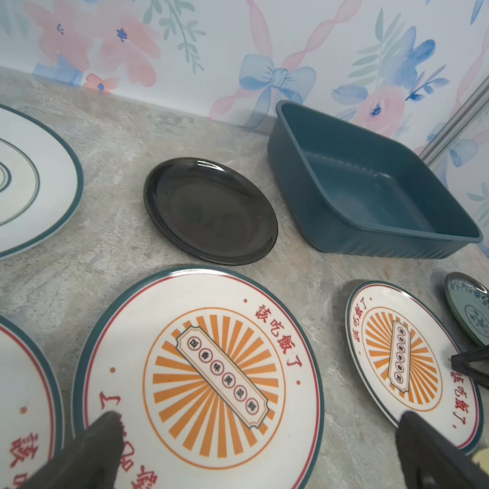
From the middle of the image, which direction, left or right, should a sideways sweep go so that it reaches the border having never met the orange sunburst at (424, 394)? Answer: left
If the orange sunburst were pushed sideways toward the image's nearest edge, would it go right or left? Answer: right
